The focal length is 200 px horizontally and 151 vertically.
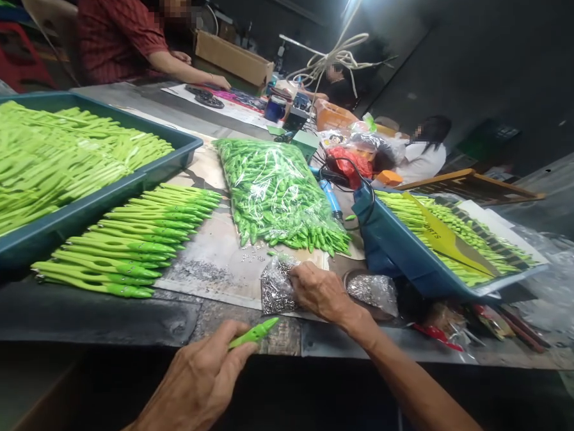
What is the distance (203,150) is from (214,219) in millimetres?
318

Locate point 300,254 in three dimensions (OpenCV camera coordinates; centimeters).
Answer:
(2.7, 10.4, 40.1)

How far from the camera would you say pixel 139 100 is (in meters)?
0.67

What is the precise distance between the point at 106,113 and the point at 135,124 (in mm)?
60

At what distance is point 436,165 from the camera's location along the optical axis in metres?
1.40

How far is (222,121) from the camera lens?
2.617ft

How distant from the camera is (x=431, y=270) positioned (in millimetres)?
297

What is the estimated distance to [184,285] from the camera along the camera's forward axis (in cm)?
27.8

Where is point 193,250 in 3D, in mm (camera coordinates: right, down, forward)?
(-150, 75, 326)

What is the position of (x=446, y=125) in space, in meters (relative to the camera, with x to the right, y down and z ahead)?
(1.034, -0.770, 1.294)

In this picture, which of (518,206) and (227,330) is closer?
(227,330)

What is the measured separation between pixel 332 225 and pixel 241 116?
0.83 m

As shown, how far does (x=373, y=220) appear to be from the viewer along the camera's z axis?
39.1 centimetres

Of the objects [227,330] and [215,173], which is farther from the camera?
[215,173]

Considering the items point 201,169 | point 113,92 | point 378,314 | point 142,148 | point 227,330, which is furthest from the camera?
point 113,92

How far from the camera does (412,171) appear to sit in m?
1.41

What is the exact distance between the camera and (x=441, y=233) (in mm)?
397

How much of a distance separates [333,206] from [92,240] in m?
0.46

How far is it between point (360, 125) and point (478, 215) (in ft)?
2.44

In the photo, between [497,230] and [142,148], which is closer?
[142,148]

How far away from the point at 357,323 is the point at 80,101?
0.74 meters

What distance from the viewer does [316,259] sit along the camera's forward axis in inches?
15.98

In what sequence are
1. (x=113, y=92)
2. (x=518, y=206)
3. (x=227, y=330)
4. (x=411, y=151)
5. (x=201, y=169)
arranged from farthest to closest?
1. (x=411, y=151)
2. (x=518, y=206)
3. (x=113, y=92)
4. (x=201, y=169)
5. (x=227, y=330)
